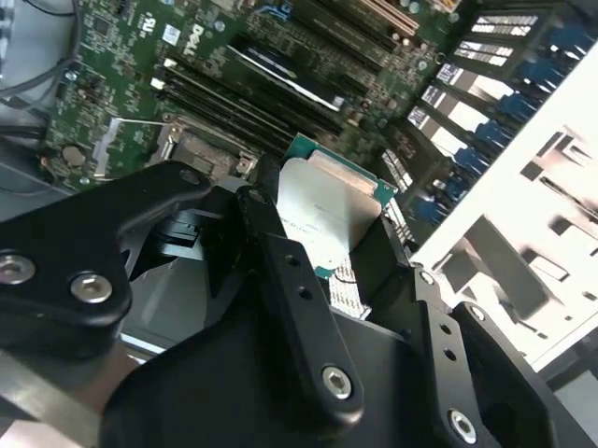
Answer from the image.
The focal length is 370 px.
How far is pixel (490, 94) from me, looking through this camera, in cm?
The depth is 23.7 cm.
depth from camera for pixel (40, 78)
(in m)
Maybe 0.287 m.
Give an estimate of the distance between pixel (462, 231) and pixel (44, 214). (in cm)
Around 21.6 cm.
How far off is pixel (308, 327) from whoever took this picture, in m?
0.070 m.
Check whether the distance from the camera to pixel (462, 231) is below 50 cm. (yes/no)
yes
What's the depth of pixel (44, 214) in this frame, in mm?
About 71 mm from the camera.
